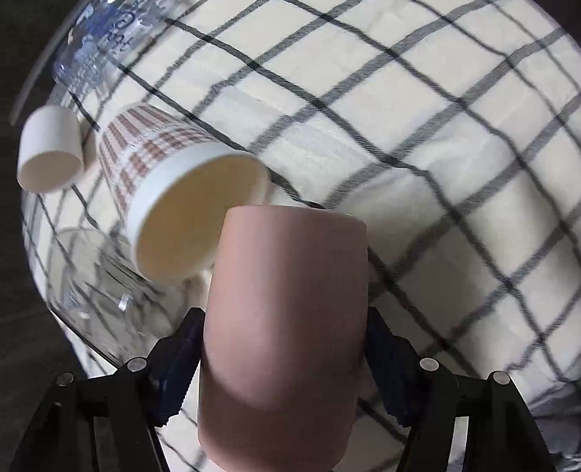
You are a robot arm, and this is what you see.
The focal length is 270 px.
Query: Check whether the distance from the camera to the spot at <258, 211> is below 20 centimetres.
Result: yes
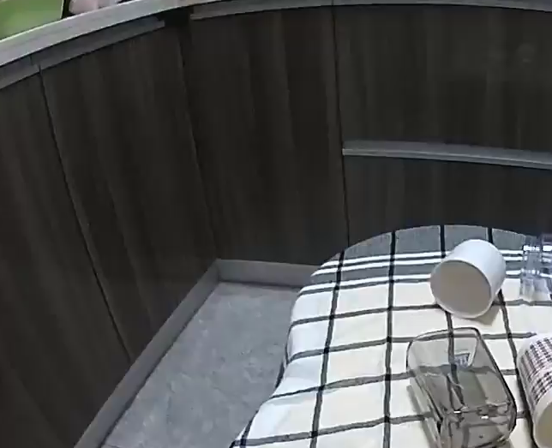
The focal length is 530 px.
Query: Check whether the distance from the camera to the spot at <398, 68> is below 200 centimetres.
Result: yes
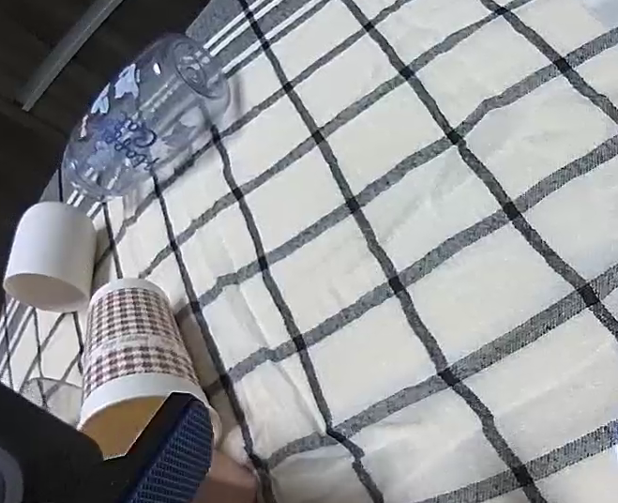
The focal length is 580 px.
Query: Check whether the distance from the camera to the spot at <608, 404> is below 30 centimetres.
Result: yes
